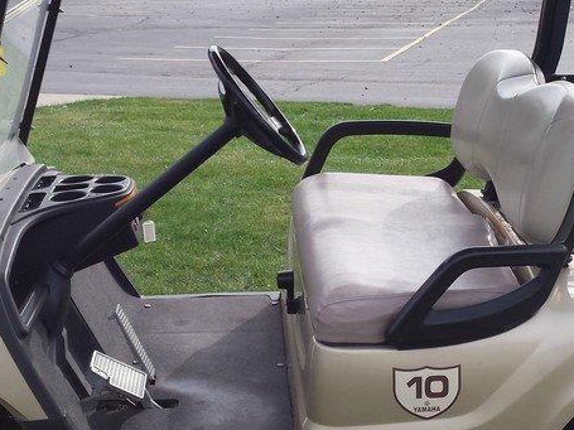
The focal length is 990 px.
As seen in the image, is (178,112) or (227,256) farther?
(178,112)

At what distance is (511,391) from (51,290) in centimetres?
127

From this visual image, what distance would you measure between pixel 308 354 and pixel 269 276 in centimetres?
204

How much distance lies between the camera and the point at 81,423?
2.61 meters

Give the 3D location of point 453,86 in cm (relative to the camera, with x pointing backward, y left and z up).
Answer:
(-1044, -177, 136)

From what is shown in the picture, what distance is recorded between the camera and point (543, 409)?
8.19 feet

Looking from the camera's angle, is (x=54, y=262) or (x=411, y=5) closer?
(x=54, y=262)

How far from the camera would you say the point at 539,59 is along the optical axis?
353cm

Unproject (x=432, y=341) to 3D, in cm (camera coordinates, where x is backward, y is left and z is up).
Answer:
(-249, -37, -32)

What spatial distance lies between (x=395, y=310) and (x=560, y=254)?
44cm

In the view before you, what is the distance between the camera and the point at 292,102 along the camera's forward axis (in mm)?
9128

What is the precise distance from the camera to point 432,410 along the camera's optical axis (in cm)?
251

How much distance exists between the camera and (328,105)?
8.90 m

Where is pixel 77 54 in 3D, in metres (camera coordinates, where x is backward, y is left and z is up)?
(-14.16, 2.96, 2.27)

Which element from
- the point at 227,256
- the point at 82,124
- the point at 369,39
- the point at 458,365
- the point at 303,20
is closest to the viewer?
the point at 458,365

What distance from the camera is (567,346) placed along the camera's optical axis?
2487 mm

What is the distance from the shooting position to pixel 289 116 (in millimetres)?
8332

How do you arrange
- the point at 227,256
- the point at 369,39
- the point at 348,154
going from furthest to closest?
1. the point at 369,39
2. the point at 348,154
3. the point at 227,256

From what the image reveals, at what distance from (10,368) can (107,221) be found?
501 millimetres

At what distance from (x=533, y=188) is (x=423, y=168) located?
12.8ft

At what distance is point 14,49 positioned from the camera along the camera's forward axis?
2.92 metres

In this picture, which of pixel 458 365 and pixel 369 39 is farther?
pixel 369 39

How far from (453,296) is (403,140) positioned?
4886mm
